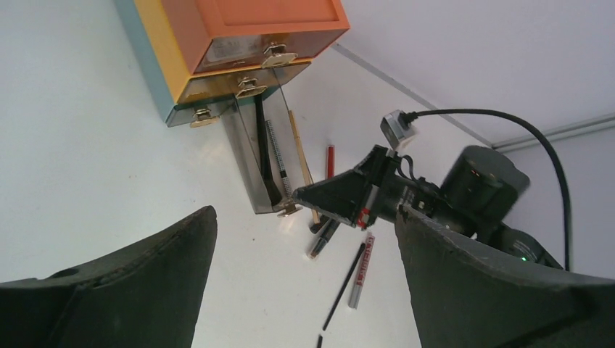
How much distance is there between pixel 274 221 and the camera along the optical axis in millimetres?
487

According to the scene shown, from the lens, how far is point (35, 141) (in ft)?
1.129

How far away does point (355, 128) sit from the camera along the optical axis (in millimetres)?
625

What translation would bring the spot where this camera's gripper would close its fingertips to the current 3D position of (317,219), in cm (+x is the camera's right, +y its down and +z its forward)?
(1.5, 5.7, 37.7)

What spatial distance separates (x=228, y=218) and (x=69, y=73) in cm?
26.5

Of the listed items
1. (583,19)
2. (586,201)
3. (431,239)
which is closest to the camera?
(431,239)

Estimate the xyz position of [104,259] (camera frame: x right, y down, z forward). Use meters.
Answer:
(-0.057, 0.023, 0.086)

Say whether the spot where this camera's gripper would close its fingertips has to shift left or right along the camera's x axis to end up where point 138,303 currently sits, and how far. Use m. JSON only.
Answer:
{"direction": "left", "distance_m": 0.043}

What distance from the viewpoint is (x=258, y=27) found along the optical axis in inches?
10.65

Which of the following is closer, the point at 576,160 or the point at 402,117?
the point at 402,117

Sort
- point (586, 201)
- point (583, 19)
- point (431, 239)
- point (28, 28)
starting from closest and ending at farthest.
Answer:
point (431, 239)
point (28, 28)
point (583, 19)
point (586, 201)

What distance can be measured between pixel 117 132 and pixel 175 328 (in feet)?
1.199

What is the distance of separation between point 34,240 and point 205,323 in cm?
21.4

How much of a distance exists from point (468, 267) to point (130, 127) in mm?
428

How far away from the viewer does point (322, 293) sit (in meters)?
0.510

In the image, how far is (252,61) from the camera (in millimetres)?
319

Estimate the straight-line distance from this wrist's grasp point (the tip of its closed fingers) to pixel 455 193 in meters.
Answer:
0.223

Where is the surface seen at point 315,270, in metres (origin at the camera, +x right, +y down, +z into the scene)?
(0.010, 0.157, 0.510)

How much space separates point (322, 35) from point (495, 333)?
12.24 inches

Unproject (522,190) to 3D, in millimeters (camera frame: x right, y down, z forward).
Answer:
(197, 14, 285)

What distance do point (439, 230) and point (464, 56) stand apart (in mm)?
642

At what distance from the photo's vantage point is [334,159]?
579 millimetres

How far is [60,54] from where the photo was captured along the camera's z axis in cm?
37.3

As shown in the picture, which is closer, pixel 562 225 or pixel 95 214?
pixel 95 214

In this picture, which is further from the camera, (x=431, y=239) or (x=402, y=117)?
(x=402, y=117)

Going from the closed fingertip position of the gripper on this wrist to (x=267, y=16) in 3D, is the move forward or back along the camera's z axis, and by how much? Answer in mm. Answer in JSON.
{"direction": "forward", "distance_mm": 128}

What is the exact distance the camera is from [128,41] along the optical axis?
0.417 m
